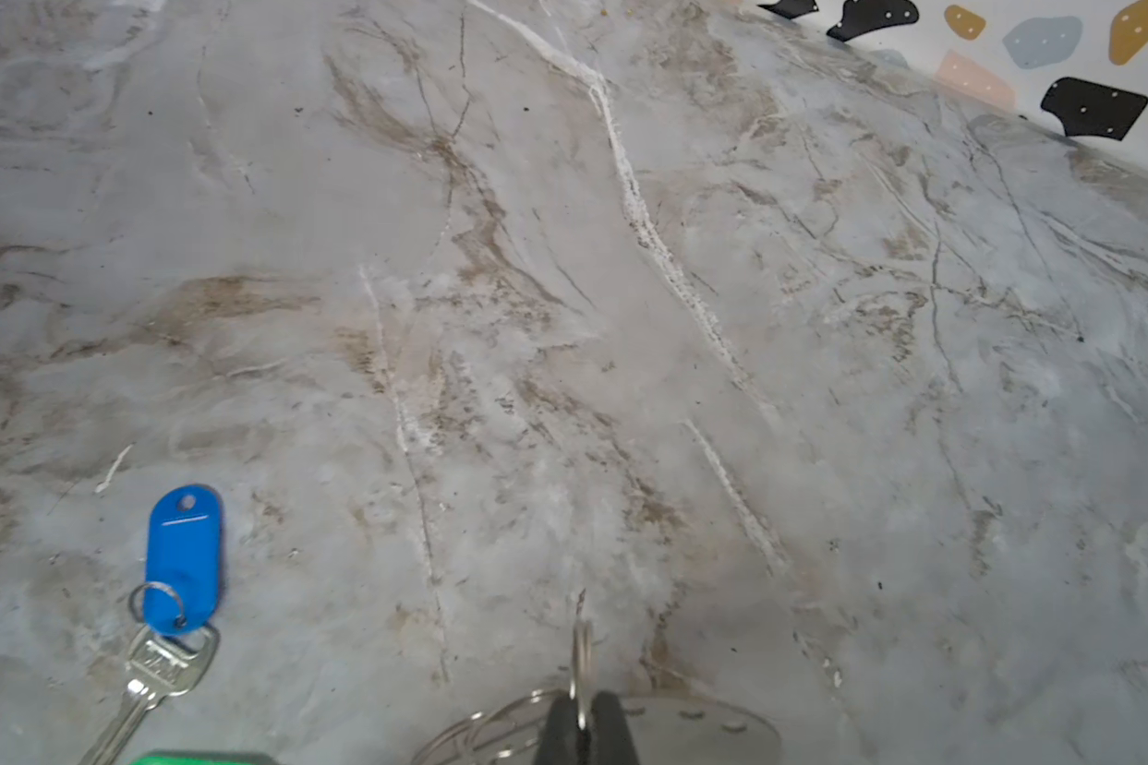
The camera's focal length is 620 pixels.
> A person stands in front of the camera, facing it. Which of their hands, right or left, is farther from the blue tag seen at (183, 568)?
left
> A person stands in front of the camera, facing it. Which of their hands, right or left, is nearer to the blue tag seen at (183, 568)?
right
